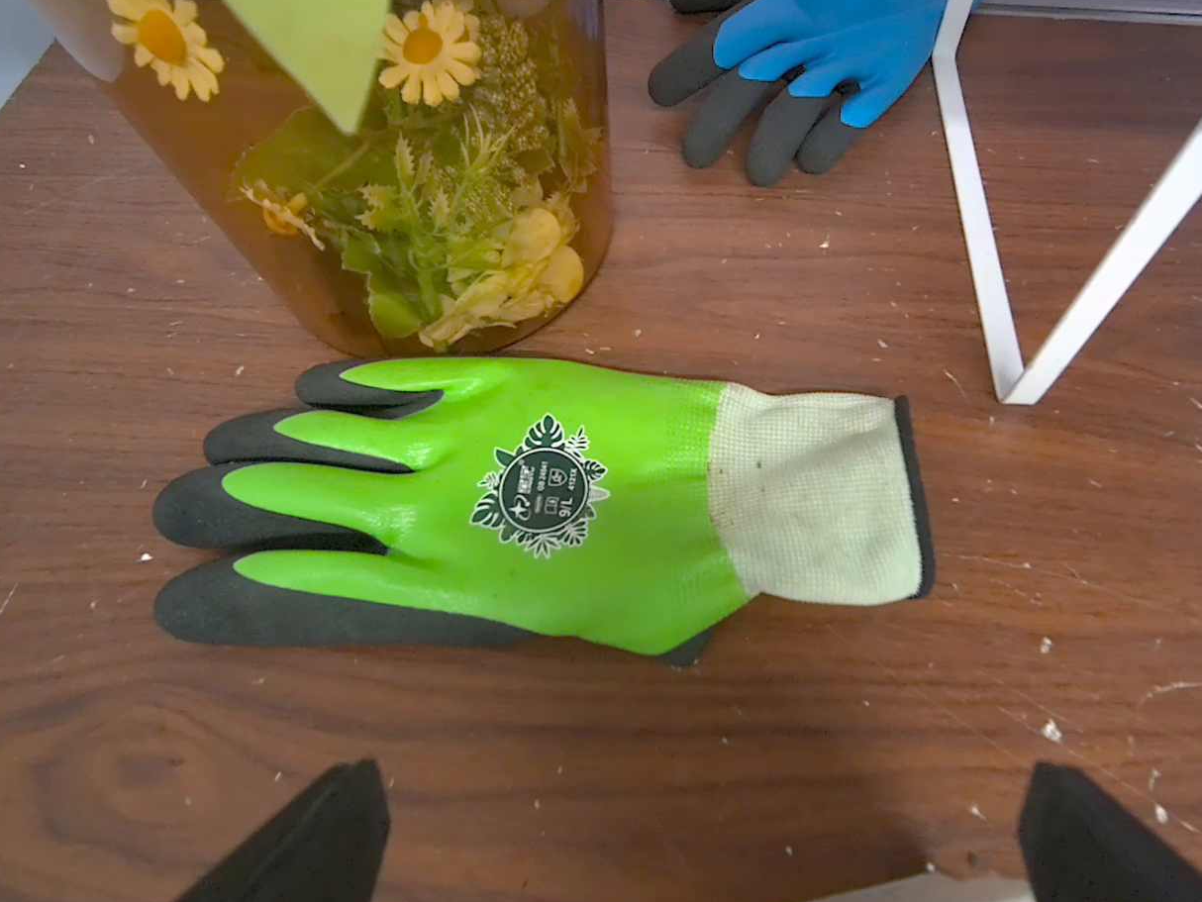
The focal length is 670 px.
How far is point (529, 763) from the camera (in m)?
0.194
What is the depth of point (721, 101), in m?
0.296
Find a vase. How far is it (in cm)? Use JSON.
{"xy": [426, 229], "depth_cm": 20.6}
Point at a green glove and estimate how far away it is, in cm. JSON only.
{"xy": [479, 501], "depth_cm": 21.2}
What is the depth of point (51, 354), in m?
0.257
